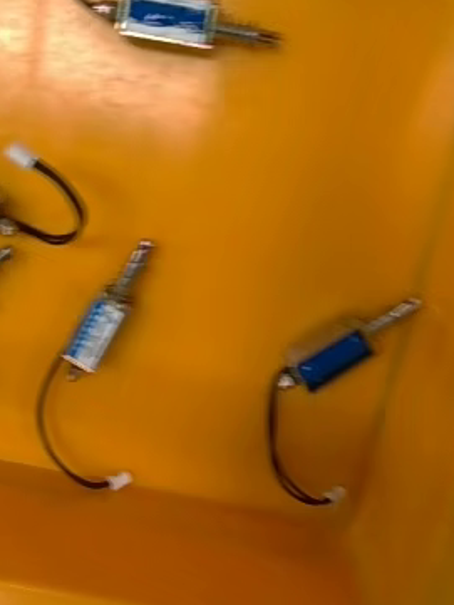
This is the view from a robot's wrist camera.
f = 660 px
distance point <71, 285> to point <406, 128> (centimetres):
13.4
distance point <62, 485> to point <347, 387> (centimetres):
12.1
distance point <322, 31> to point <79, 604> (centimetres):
20.8
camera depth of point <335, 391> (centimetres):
25.9
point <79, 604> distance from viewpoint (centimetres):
20.9
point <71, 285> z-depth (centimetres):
24.8
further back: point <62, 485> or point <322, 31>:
point <62, 485>
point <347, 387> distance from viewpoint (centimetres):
25.9
